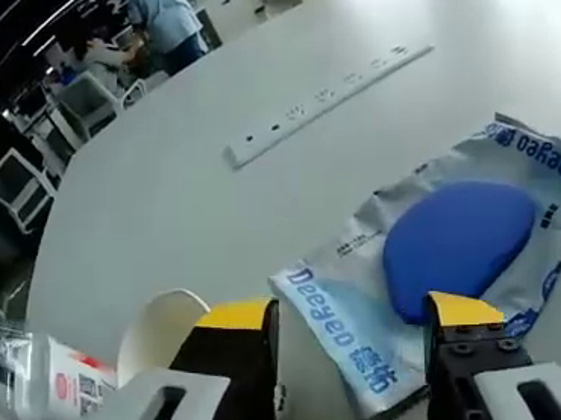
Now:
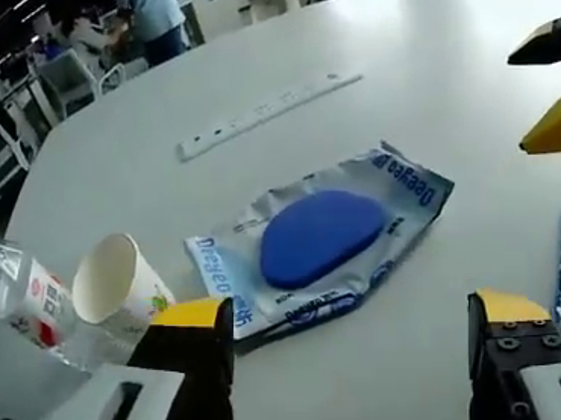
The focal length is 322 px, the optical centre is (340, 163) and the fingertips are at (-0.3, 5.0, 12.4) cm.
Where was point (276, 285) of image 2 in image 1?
[419, 323]
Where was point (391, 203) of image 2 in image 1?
[535, 189]
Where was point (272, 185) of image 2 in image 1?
[374, 186]
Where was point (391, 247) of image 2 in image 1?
[555, 245]
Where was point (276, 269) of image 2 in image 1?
[414, 299]
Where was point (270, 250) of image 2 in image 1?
[399, 274]
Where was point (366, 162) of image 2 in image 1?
[487, 142]
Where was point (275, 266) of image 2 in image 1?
[411, 295]
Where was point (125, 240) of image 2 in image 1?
[184, 298]
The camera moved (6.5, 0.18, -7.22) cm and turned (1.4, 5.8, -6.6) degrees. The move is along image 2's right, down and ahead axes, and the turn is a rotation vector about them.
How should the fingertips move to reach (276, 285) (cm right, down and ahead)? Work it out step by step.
In image 1: (419, 323)
Lens distortion: too large to triangulate
Depth ≈ 22.8 cm
Right of the camera ≈ -4.8 cm
Down from the camera ≈ 9.2 cm
From the fingertips = (right, down, depth) - fingertips = (-4.8, 9.2, 22.8) - (-0.3, 5.0, 12.4) = (-4.5, 4.2, 10.4) cm
Between the fingers? no
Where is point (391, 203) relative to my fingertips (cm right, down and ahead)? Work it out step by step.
In image 1: (535, 189)
Lens distortion: too large to triangulate
Depth ≈ 27.3 cm
Right of the camera = (x - centre x) × depth / focal length = (391 - 340) × 27.3 / 322 = 4.3 cm
Down from the camera = (y - centre y) × depth / focal length = (203 - 163) × 27.3 / 322 = 3.4 cm
From the fingertips = (right, down, depth) - fingertips = (4.3, 3.4, 27.3) - (-0.3, 5.0, 12.4) = (4.6, -1.6, 14.9) cm
Between the fingers? no
